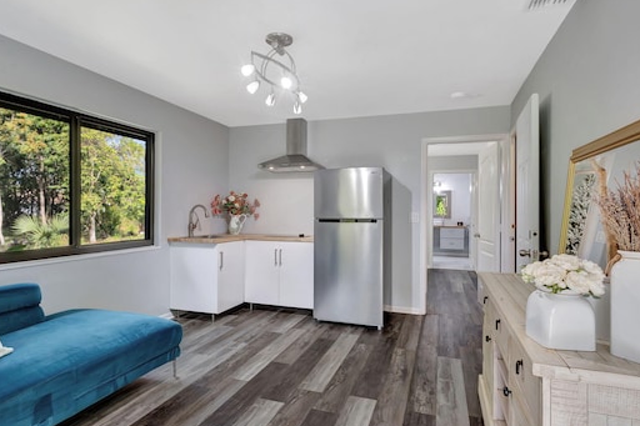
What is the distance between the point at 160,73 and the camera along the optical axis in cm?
301

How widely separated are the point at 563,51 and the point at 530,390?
2033 mm

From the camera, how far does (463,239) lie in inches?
374

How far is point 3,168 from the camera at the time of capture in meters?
2.47

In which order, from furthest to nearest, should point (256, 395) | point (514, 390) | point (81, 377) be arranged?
point (256, 395)
point (81, 377)
point (514, 390)

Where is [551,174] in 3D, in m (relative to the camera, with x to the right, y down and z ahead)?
(1.57, -0.26, 2.47)

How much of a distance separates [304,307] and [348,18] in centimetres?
311

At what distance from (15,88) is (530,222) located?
12.1 feet

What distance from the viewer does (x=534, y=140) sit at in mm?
2362

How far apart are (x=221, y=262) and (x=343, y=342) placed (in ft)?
5.12

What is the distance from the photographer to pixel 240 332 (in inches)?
139

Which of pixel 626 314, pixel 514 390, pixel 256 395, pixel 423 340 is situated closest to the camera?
pixel 626 314

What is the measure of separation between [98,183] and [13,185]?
28.5 inches

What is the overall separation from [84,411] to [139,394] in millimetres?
311

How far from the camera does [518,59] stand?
9.13ft

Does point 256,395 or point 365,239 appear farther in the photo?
point 365,239

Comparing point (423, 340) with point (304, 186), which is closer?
point (423, 340)

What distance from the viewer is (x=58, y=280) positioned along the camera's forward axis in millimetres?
2732

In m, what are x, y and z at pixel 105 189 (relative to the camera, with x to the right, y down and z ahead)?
(-2.05, -0.23, 3.30)

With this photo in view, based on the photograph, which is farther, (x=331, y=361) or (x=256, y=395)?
(x=331, y=361)

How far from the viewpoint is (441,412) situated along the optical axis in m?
2.20

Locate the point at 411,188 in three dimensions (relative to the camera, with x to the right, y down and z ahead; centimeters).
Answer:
(108, -30, 425)

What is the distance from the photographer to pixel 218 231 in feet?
15.6
